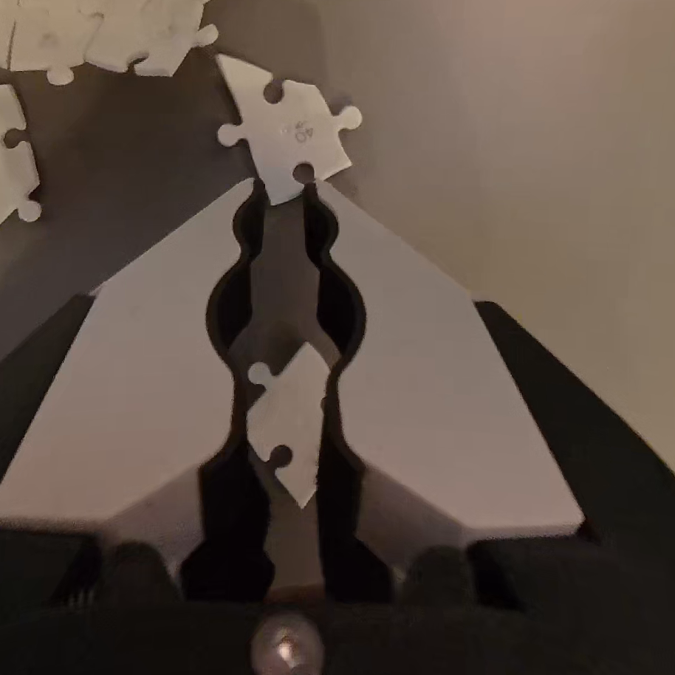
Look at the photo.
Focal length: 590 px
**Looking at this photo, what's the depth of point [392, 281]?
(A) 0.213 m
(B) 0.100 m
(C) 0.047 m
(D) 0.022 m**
B

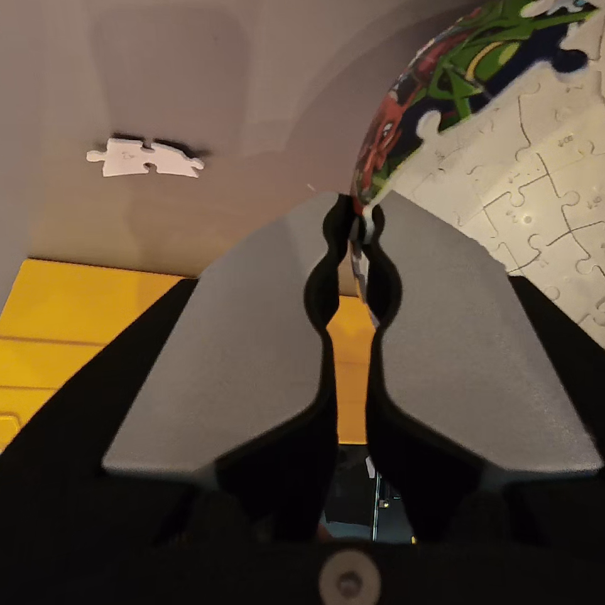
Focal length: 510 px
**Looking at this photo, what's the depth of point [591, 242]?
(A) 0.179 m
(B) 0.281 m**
A

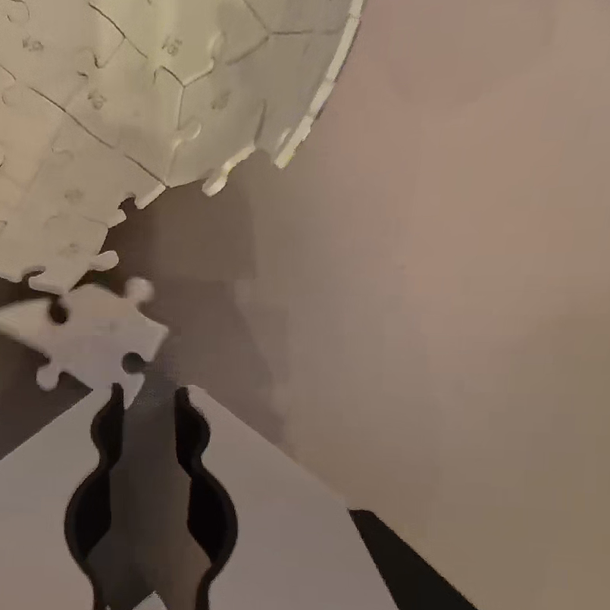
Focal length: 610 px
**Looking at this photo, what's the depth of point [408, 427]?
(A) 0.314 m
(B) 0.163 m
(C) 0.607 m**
B

